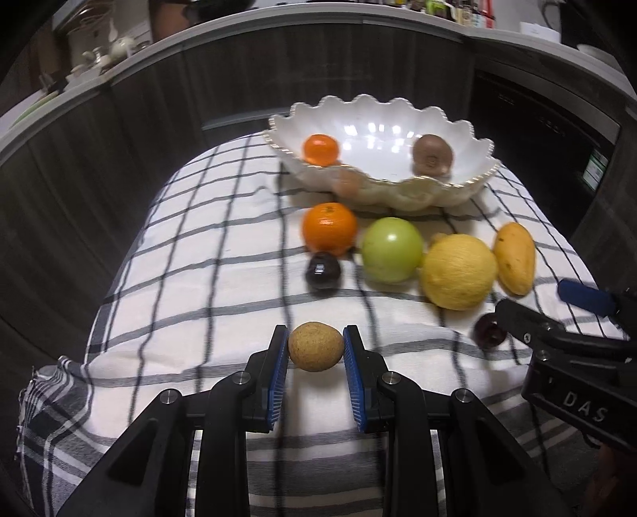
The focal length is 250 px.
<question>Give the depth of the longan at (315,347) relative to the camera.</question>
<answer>4.1 inches.</answer>
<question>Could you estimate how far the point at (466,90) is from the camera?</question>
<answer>22.8 inches.</answer>
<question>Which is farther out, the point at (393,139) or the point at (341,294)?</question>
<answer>The point at (393,139).</answer>
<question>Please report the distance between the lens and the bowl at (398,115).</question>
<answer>13.2 inches.</answer>
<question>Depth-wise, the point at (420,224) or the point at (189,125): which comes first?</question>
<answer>The point at (420,224).</answer>
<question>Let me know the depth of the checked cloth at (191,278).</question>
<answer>8.0 inches.</answer>
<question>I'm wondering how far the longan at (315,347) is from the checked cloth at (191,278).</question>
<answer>6.0 inches.</answer>
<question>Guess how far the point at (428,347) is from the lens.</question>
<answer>5.9 inches.</answer>
